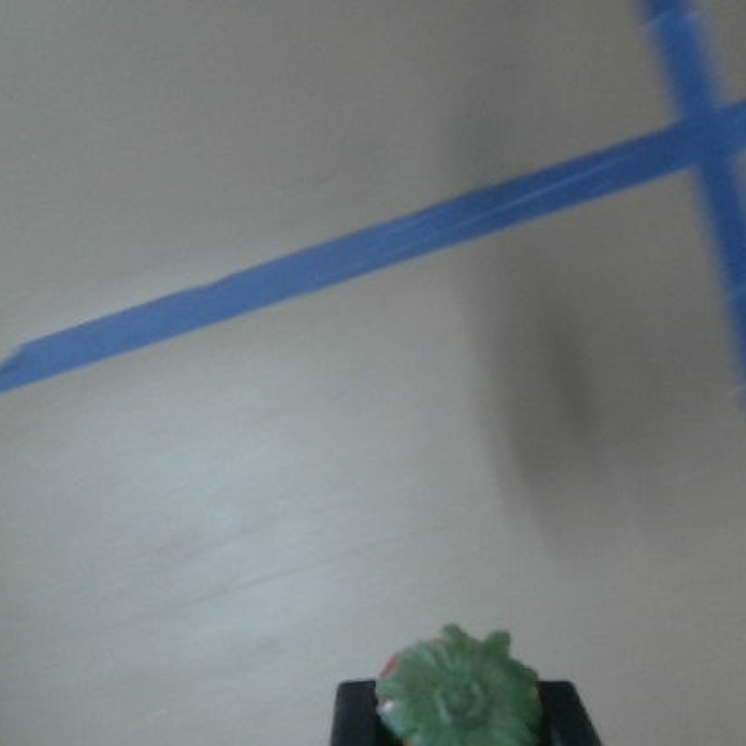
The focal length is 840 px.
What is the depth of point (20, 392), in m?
0.215
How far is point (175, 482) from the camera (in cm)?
21.8
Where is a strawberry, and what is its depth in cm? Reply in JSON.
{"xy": [459, 705], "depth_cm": 13.5}
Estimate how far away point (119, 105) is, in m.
0.193
